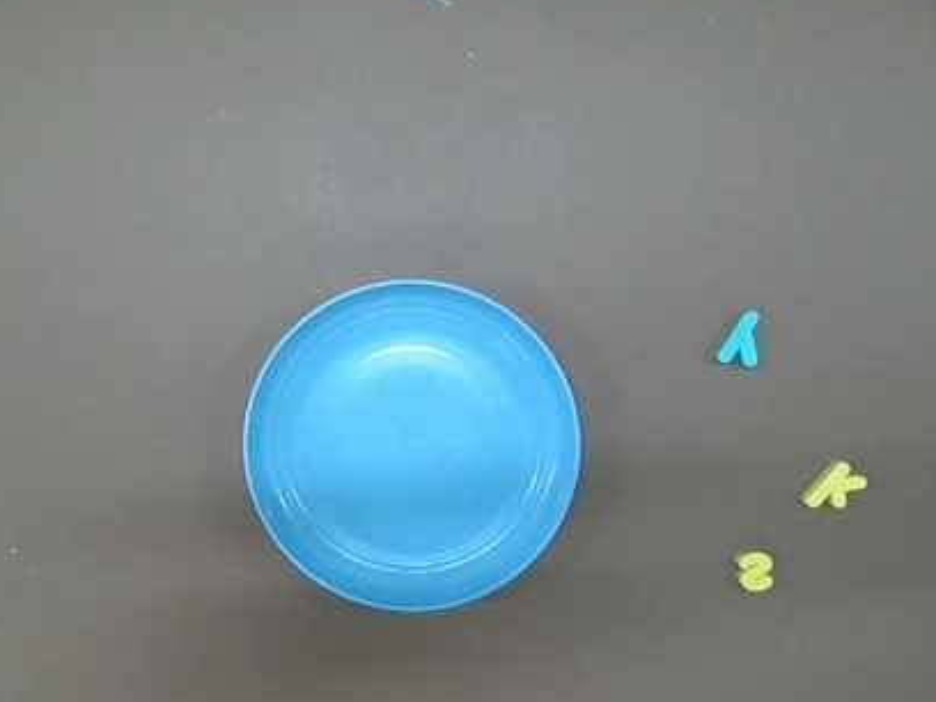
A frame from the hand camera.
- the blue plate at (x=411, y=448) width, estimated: 19.7 cm.
